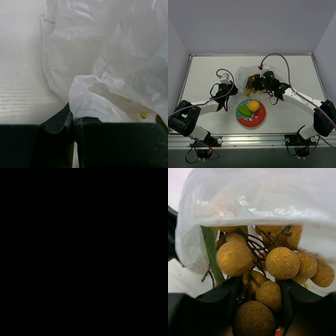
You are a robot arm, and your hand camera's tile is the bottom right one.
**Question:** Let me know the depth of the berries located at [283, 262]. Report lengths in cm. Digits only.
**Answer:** 9.3

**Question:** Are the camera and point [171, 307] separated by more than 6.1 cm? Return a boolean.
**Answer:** false

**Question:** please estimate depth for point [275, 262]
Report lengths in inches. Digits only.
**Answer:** 3.7

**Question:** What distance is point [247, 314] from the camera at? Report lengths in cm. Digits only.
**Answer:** 8.2

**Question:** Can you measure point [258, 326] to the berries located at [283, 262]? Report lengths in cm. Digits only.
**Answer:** 4.2

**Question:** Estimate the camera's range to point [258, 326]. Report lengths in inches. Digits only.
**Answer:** 3.1

